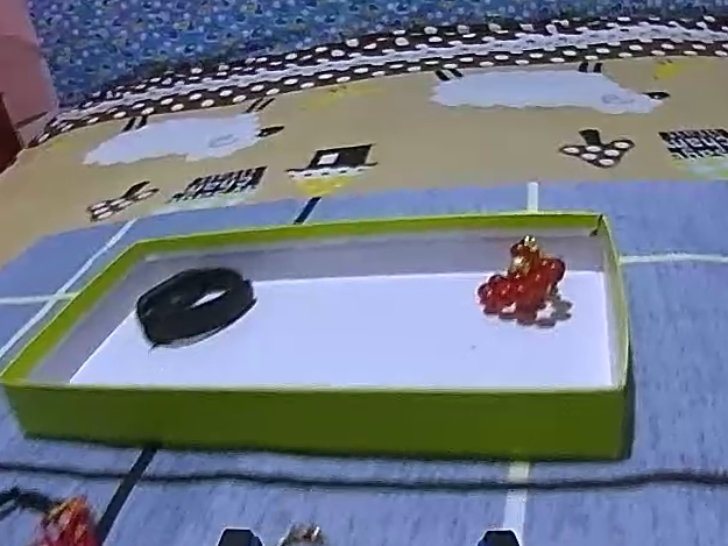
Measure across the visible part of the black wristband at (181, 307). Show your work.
Actual size ≈ 6.4 cm
Edges: (138, 322), (251, 284)
Size in the image = √((251 - 138)² + (322 - 284)²) = 119 px
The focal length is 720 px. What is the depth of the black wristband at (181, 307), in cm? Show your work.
Distance = focal length × actual size / size in the image = 720 × 6.4 / 119 = 38.7 cm
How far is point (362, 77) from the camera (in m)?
1.157
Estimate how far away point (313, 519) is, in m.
0.251
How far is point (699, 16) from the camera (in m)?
1.233
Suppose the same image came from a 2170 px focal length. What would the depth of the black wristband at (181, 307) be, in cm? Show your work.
Distance = focal length × actual size / size in the image = 2170 × 6.4 / 119 = 116.7 cm
